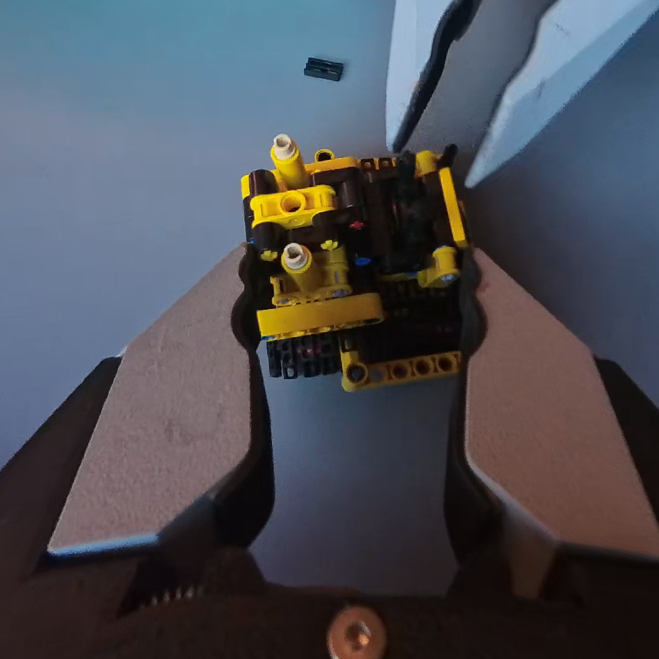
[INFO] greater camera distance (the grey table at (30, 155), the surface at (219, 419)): the grey table at (30, 155)
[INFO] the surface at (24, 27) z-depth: 24 centimetres
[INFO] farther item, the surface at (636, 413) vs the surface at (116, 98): the surface at (116, 98)
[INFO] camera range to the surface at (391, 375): 15 centimetres
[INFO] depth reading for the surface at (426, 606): 5 centimetres
